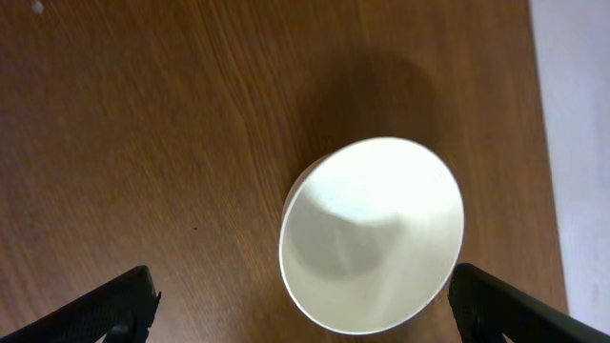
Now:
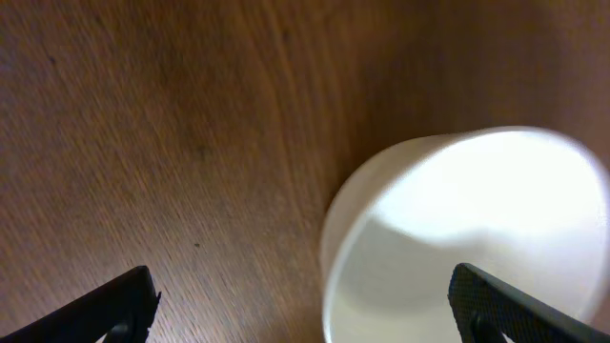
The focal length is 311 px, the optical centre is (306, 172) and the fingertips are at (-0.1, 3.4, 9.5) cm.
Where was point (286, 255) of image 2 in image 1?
[258, 235]
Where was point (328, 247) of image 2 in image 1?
[285, 226]
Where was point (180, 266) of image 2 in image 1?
[183, 244]
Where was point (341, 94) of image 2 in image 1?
[288, 123]
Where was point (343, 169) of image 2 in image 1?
[293, 172]
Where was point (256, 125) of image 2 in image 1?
[234, 146]
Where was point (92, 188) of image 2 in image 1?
[126, 191]
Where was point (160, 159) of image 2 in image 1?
[171, 170]
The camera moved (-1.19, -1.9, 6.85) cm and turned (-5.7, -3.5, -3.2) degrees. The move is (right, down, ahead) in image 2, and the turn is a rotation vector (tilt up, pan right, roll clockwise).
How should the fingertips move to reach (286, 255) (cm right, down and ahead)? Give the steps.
Match in image 1: (258, 235)
Lens distortion: small
With the camera's turn undone = (258, 235) rotated by (5.7, 3.5, 3.2) degrees = (275, 201)
Parallax in y = 201 - 255 = -54 px
Pixels from centre = 201 - 172 = 29 px
Depth = (focal length * move down - pixels from centre * move ahead) / parallax = (311 * (-1.9) - 29 * 6.85) / (-54) = (-590.9 - 198.65) / (-54) = -789.55 / (-54) = 14.6 cm
Right of the camera = (x - centre x) * depth / focal length = (286 - 306) * 14.6 / 311 = -0.9 cm
Down from the camera = (y - centre y) * depth / focal length = (255 - 172) * 14.6 / 311 = 3.9 cm
Offset = (right, down, depth) - fingertips = (-0.9, 3.9, 14.6) - (-0.1, 3.4, 9.5) = (-0.8, 0.5, 5.1) cm
Between the fingers? no
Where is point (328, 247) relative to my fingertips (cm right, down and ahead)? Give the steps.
Match in image 1: (285, 226)
Lens distortion: small
With the camera's turn undone = (285, 226) rotated by (5.7, 3.5, 3.2) degrees = (302, 194)
Parallax in y = 194 - 247 = -53 px
Pixels from centre = 194 - 172 = 22 px
Depth = (focal length * move down - pixels from centre * move ahead) / parallax = (311 * (-1.9) - 22 * 6.85) / (-53) = (-590.9 - 150.7) / (-53) = -741.6 / (-53) = 14.0 cm
Right of the camera = (x - centre x) * depth / focal length = (328 - 306) * 14.0 / 311 = 1.0 cm
Down from the camera = (y - centre y) * depth / focal length = (247 - 172) * 14.0 / 311 = 3.4 cm
Offset = (right, down, depth) - fingertips = (1.0, 3.4, 14.0) - (-0.1, 3.4, 9.5) = (1.1, 0.0, 4.5) cm
Between the fingers? no
